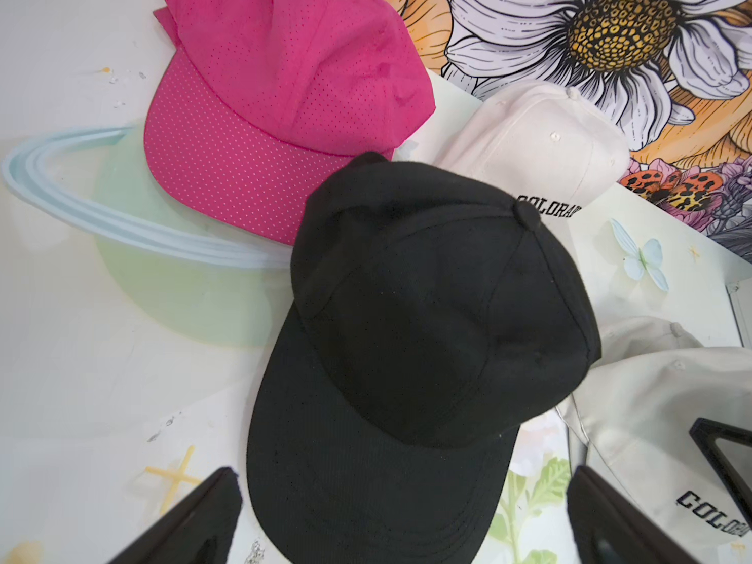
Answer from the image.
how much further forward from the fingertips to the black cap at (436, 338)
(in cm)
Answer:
6.7 centimetres.
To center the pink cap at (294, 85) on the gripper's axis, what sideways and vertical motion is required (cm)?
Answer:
7.6 centimetres to the left, 10.2 centimetres up.
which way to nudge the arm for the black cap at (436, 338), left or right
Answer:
Right.
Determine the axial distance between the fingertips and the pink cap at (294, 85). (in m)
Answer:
0.203 metres.
